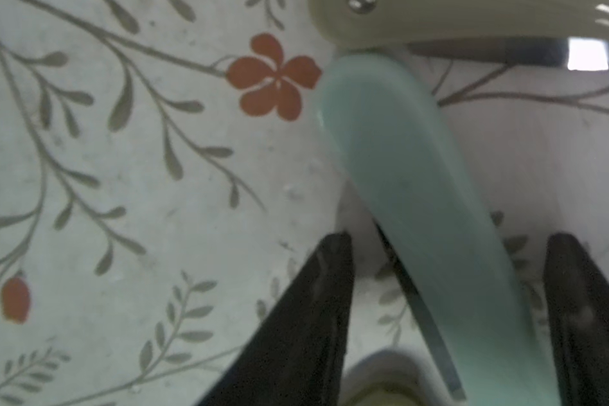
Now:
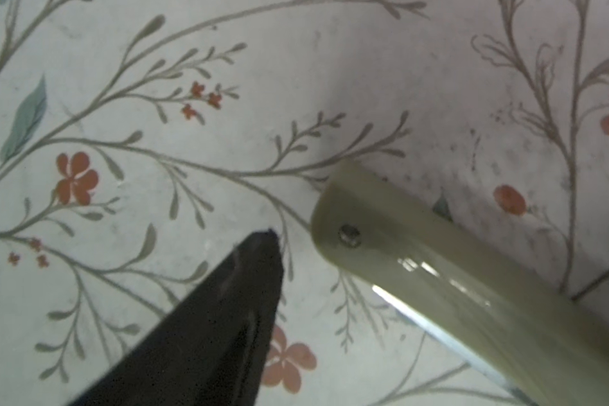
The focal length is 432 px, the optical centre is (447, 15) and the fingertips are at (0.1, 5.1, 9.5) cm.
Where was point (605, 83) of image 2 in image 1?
out of view
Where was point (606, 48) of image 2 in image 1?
out of view
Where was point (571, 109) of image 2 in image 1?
out of view
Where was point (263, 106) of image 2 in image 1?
out of view
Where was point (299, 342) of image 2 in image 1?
[300, 54]
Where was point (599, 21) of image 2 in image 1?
out of view
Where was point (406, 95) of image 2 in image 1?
out of view
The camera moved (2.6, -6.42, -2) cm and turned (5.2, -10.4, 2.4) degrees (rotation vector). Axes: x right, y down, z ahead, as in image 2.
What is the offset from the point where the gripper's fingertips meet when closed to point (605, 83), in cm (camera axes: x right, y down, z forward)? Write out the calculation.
Same point in image 1: out of view, so can't triangulate
Depth: about 9.8 cm
Right of the camera = (x - centre x) * depth / focal length = (605 - 447) * 9.8 / 432 = 3.6 cm
Down from the camera = (y - centre y) * depth / focal length = (83 - 15) * 9.8 / 432 = 1.5 cm
From the fingertips = (right, down, depth) - fingertips = (3.6, 1.5, 9.8) - (0.1, 5.1, 9.5) = (3.5, -3.6, 0.3) cm
Is that point where the fingertips would close? no
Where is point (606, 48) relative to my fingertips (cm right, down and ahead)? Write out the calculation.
Same point in image 1: out of view, so can't triangulate
Depth: about 9.7 cm
Right of the camera = (x - centre x) * depth / focal length = (606 - 447) * 9.7 / 432 = 3.6 cm
Down from the camera = (y - centre y) * depth / focal length = (48 - 15) * 9.7 / 432 = 0.7 cm
From the fingertips = (right, down, depth) - fingertips = (3.6, 0.7, 9.7) - (0.1, 5.1, 9.5) = (3.5, -4.4, 0.2) cm
Is that point where the fingertips would close? no
